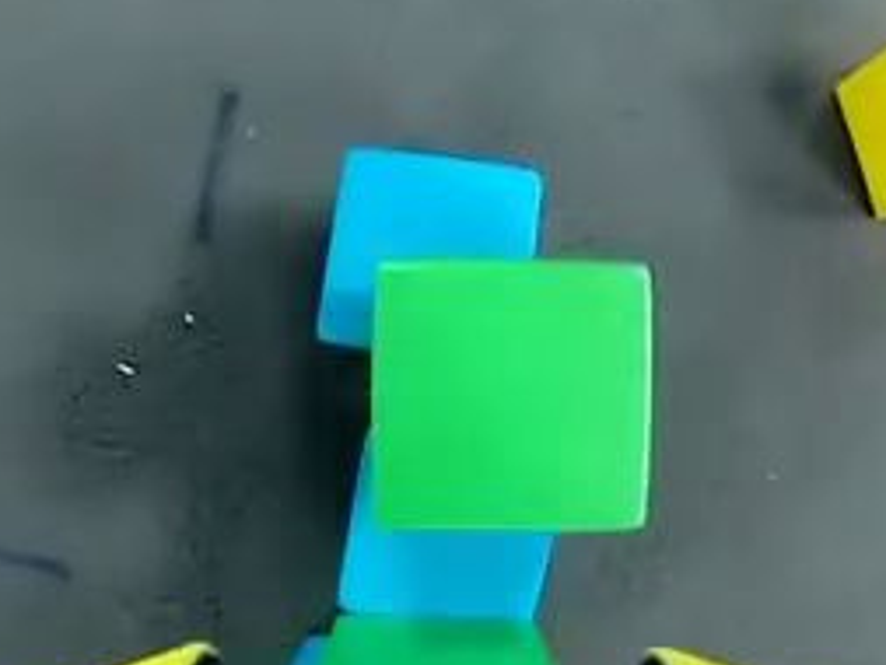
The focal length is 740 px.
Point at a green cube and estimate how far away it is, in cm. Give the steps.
Position in the image: (513, 365)
Opposite edges: (376, 397), (649, 397)
Span in the image = 649 - 376 = 273 px
Actual span ≈ 2.9 cm
Distance = focal length * actual span / span in the image = 740 * 2.9 / 273 = 7.9 cm
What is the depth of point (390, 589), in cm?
10.8
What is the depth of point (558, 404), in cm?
7.7
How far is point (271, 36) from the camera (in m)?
0.136
